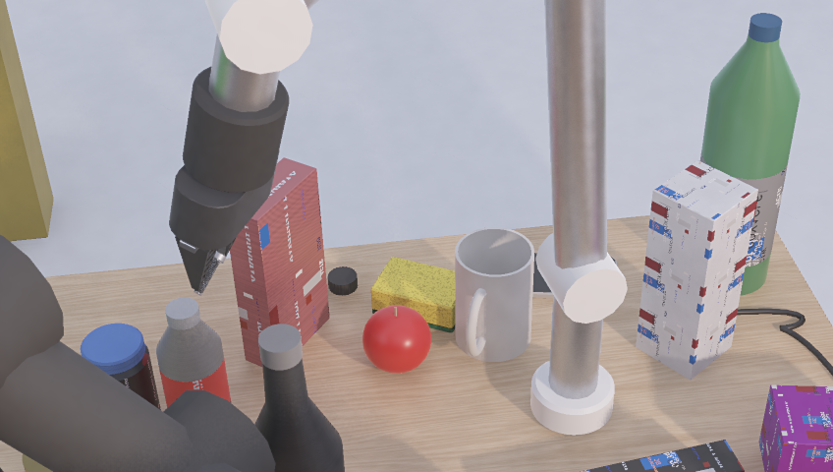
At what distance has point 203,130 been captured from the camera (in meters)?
0.90

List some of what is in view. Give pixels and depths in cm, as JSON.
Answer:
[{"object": "bottle", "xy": [754, 132], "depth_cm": 126.1}, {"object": "box", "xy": [694, 267], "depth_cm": 121.2}]

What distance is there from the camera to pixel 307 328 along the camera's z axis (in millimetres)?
1341

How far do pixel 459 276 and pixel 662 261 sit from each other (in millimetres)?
200

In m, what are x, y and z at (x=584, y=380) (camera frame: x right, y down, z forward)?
(0.159, 0.136, 1.211)

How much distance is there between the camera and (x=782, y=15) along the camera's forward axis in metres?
3.14

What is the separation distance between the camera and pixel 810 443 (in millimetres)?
1117

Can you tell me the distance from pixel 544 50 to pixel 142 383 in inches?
78.55

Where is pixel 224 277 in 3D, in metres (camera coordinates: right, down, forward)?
(-0.215, 0.047, 1.436)

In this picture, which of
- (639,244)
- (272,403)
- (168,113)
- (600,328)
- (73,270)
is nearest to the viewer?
(272,403)

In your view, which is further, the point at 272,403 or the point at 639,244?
the point at 639,244

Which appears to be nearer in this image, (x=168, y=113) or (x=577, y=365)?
(x=577, y=365)

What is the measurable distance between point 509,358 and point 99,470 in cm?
58.5

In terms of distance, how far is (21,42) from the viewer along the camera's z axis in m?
3.12

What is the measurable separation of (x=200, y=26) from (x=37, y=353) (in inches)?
97.91

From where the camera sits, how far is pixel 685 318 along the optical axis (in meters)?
1.25

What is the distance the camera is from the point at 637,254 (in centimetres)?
145.1

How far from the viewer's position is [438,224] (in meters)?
2.51
